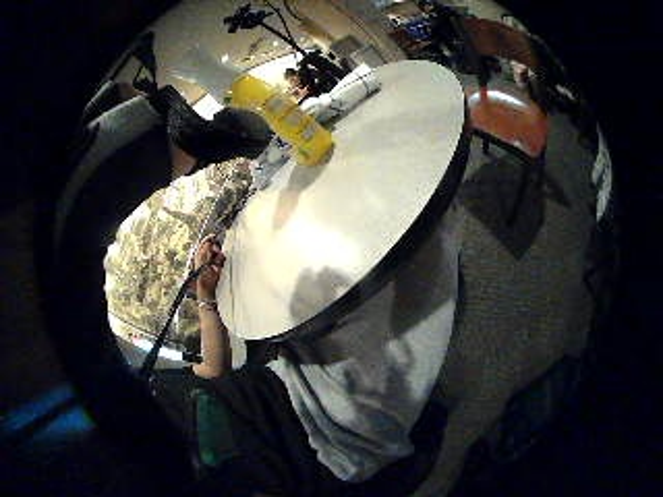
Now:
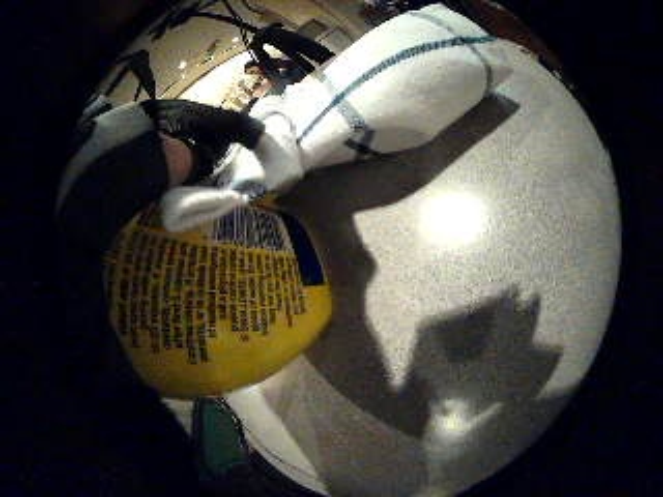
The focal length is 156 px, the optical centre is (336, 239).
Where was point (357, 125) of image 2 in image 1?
[332, 99]
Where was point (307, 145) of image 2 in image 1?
[322, 103]
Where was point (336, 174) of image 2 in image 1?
[331, 119]
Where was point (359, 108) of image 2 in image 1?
[332, 96]
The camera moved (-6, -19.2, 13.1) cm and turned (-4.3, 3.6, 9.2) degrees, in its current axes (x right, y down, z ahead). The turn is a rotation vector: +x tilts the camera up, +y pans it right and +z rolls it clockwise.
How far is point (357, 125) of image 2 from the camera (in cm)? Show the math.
Match in image 1: (332, 99)
Lens distortion: too large to triangulate
Estimated depth: about 3.9 cm
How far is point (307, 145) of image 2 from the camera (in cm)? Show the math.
Match in image 1: (322, 103)
Lens distortion: too large to triangulate
Estimated depth: about 4.7 cm
